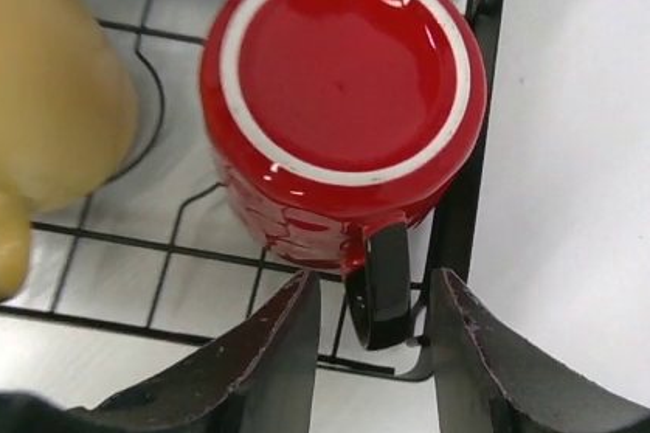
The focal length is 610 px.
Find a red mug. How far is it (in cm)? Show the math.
Pixel: (343, 73)
Edges: (202, 96), (450, 179)
Span in pixels = sqrt((450 - 202)^2 + (179 - 96)^2) = 262 px
True span: about 7.1 cm
Depth = focal length * true span / span in pixels = 610 * 7.1 / 262 = 16.5 cm
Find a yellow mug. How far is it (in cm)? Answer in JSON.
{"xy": [14, 104], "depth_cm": 17.1}
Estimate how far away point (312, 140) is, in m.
0.162
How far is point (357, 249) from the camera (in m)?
0.181
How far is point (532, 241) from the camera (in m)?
0.280
